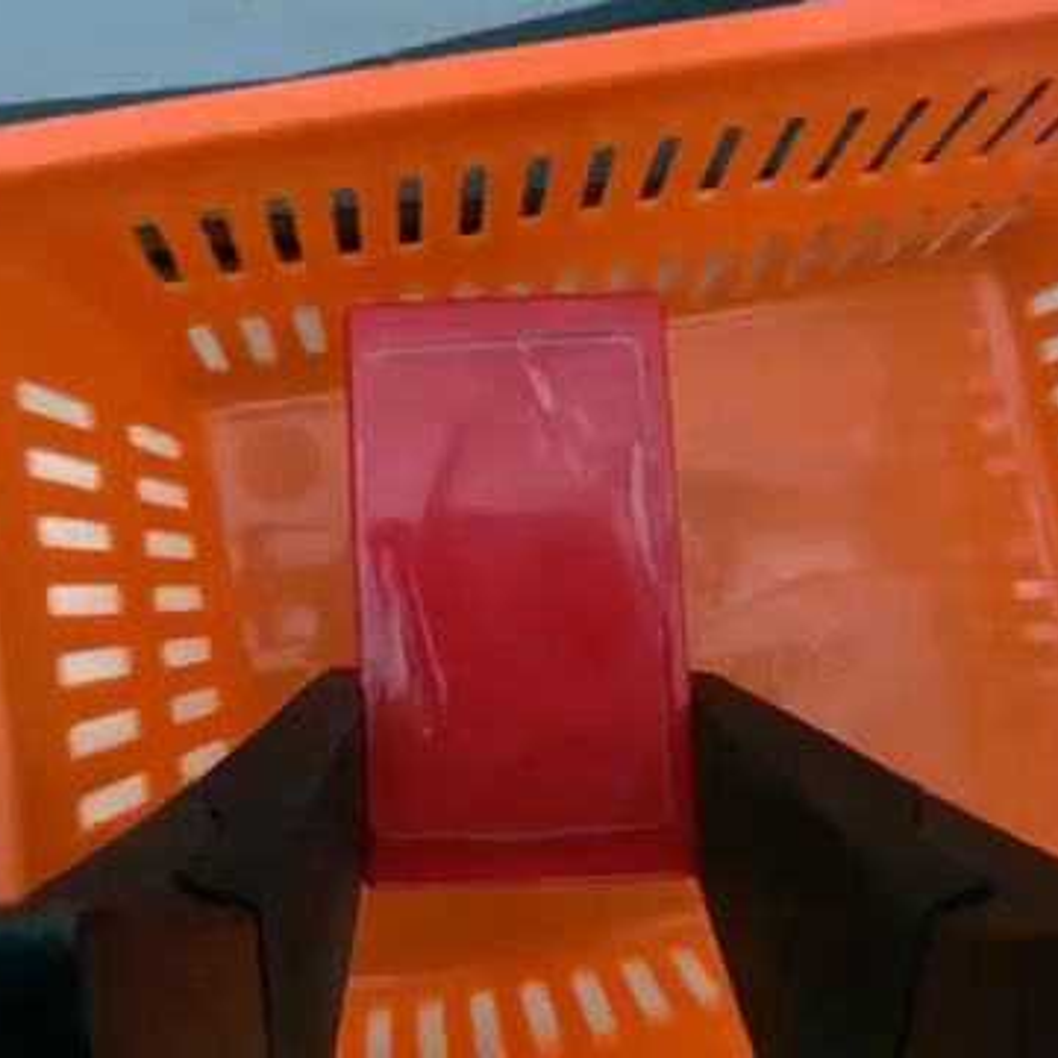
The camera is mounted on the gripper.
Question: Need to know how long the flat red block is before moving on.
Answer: 5.7 cm

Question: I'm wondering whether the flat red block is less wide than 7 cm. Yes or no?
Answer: Yes

